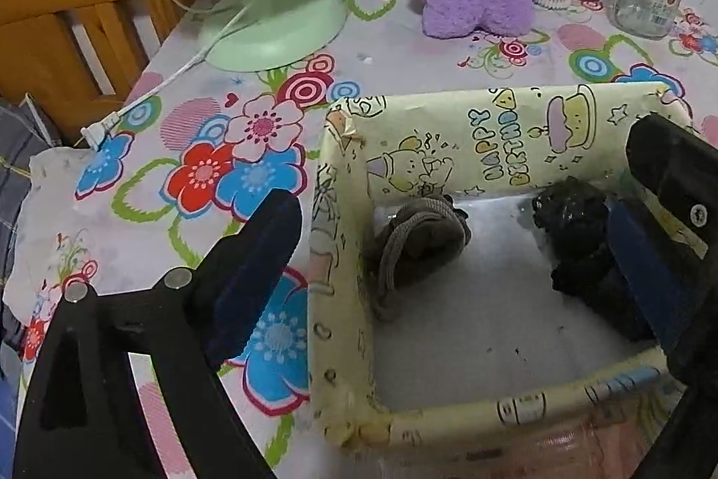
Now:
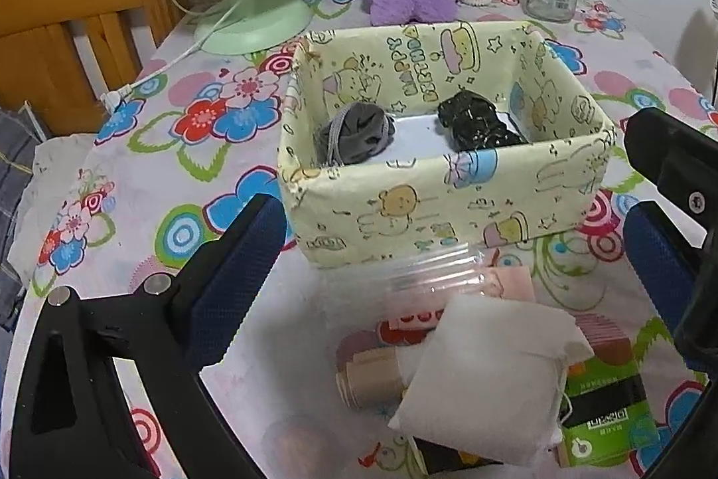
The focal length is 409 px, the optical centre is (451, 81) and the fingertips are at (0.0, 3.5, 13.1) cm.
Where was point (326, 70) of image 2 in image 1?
[372, 151]
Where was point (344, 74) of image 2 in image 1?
[400, 155]
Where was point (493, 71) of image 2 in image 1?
[607, 146]
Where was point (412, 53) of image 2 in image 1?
[503, 129]
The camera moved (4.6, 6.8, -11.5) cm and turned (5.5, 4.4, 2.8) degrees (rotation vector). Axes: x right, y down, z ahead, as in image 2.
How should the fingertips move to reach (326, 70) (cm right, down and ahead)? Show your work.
Same point in image 1: (372, 151)
Lens distortion: small
Without the rotation = (372, 151) rotated by (-5.5, -4.4, -2.8) degrees = (341, 199)
Disparity in y = 199 − 70 = 129 px
Pixels from centre = 199 − 81 = 118 px
Depth = (focal length × move down − pixels from centre × move ahead) ÷ disparity = (409 × 6.8 − 118 × (-11.5)) ÷ 129 = (2781.2 − (-1357)) ÷ 129 = 4138.2 ÷ 129 = 32.1 cm
Right of the camera ≈ -10.1 cm
Down from the camera ≈ -0.8 cm
From the fingertips = (right, down, depth) − fingertips = (-10.1, -0.8, 32.1) − (0.0, 3.5, 13.1) = (-10.1, -4.3, 19.0) cm
Would the fingertips close on that exact spot? no
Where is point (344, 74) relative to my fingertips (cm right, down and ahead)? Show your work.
Same point in image 1: (400, 155)
Lens distortion: small
Without the rotation = (400, 155) rotated by (-5.5, -4.4, -2.8) degrees = (371, 201)
Disparity in y = 201 − 74 = 127 px
Pixels from centre = 201 − 81 = 120 px
Depth = (focal length × move down − pixels from centre × move ahead) ÷ disparity = (409 × 6.8 − 120 × (-11.5)) ÷ 127 = (2781.2 − (-1380)) ÷ 127 = 4161.2 ÷ 127 = 32.8 cm
Right of the camera ≈ -8.8 cm
Down from the camera ≈ -0.6 cm
From the fingertips = (right, down, depth) − fingertips = (-8.8, -0.6, 32.8) − (0.0, 3.5, 13.1) = (-8.8, -4.1, 19.7) cm
Would the fingertips close on that exact spot? no
